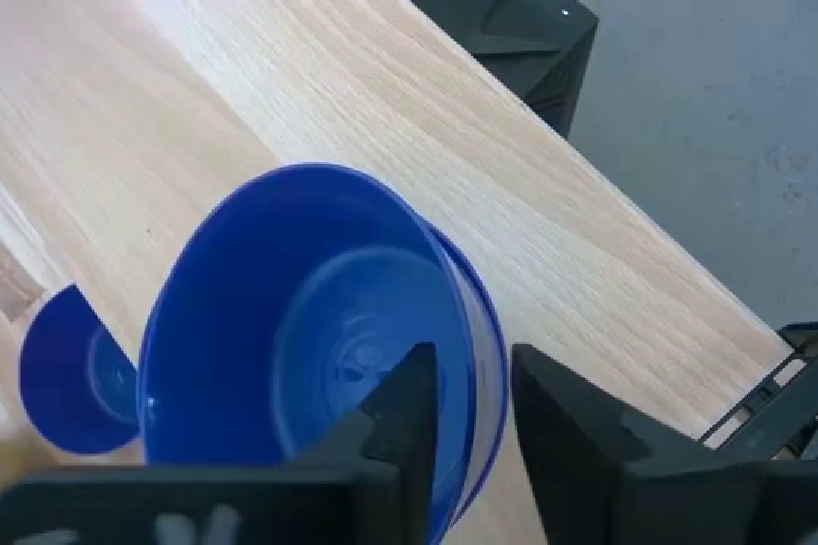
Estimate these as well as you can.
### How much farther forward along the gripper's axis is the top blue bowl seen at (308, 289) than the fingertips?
73mm

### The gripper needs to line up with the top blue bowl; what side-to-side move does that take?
54mm left

